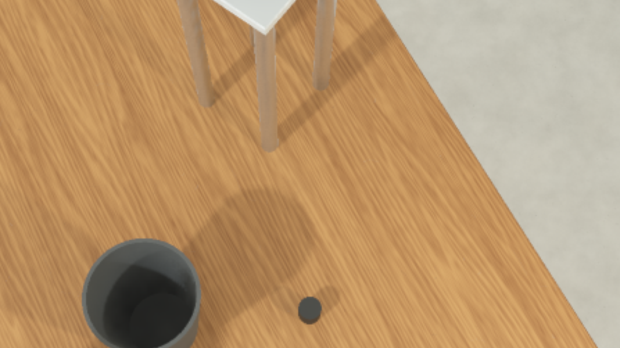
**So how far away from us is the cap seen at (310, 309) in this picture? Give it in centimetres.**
Its depth is about 70.9 centimeters.

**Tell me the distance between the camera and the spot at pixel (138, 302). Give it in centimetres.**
Around 72.3 centimeters.

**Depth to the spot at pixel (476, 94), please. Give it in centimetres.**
It's about 159.1 centimeters away.

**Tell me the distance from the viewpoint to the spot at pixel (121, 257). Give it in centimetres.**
That's 64.3 centimeters.

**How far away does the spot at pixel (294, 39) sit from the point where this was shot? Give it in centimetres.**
Roughly 82.0 centimeters from the viewpoint.

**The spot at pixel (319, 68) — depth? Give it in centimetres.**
76.3 centimeters from the camera.

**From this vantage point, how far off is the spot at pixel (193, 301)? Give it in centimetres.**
68.2 centimeters or so.

